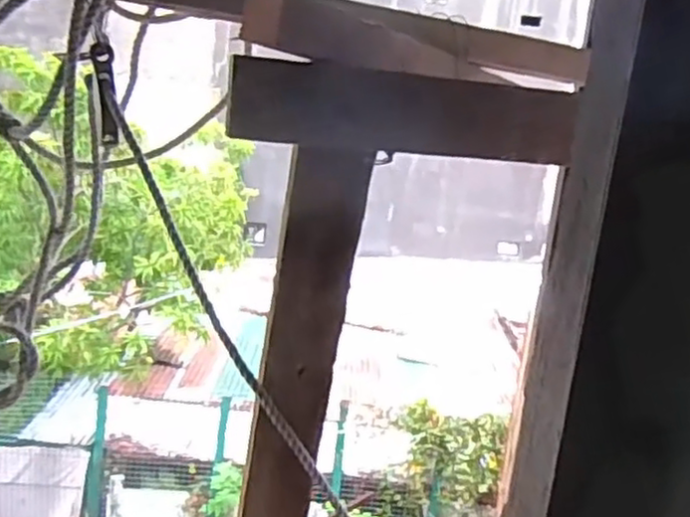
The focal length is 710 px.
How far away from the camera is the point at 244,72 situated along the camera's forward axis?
684mm

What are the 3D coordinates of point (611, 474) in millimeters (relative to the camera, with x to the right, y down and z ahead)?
(206, 167, 548)

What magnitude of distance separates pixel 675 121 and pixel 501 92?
26.4 cm

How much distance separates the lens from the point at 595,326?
1.712 ft

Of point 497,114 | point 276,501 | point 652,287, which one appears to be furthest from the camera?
point 276,501

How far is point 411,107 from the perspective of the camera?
2.402 feet

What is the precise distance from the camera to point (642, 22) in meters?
0.469

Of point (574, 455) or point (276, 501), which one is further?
point (276, 501)

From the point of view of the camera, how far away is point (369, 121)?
731 mm

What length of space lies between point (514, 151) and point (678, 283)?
0.264 metres

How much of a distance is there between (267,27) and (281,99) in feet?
0.311

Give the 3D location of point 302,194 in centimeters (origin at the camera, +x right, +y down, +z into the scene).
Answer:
(-4.5, -6.7, 74.1)

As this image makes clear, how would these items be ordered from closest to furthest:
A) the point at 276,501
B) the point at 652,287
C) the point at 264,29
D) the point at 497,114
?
the point at 652,287 < the point at 264,29 < the point at 497,114 < the point at 276,501

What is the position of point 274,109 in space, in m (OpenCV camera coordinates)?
(-0.071, -0.149, 0.708)

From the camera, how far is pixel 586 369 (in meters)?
0.527

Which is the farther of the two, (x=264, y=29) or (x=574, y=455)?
(x=264, y=29)

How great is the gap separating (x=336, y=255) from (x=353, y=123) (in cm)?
14.0

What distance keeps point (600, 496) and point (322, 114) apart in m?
0.434

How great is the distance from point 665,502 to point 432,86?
43.6cm

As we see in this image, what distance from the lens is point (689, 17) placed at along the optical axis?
0.474 meters

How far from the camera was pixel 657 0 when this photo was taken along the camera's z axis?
18.39 inches

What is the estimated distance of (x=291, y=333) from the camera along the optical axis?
765mm

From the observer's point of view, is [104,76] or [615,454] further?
[104,76]
